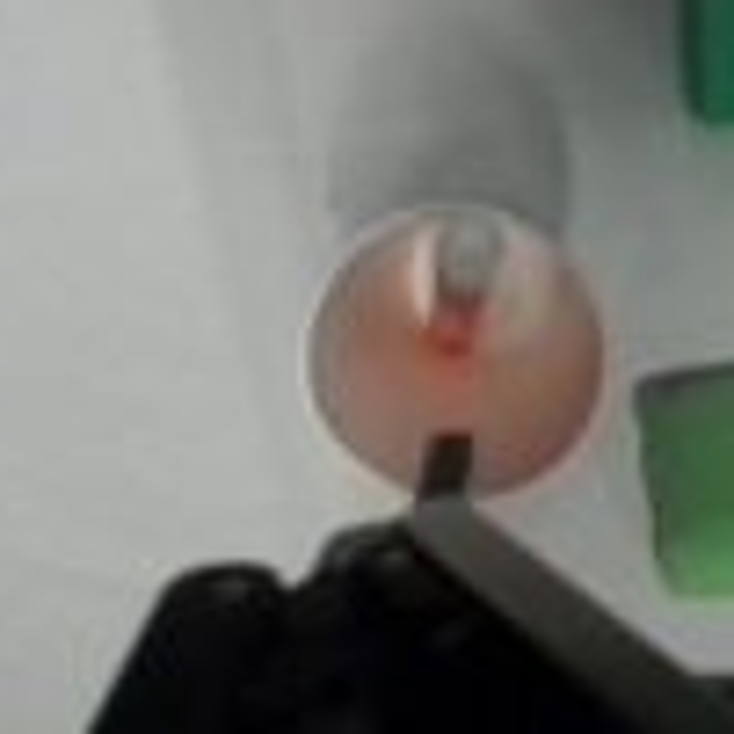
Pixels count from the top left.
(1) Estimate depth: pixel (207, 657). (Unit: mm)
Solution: Approximately 95 mm.
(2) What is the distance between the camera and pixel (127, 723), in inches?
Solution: 3.4 in, roughly.
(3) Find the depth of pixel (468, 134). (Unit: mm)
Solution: About 330 mm from the camera.
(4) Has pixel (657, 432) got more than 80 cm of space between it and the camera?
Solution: no
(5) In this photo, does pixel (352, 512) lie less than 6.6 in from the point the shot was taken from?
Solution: no
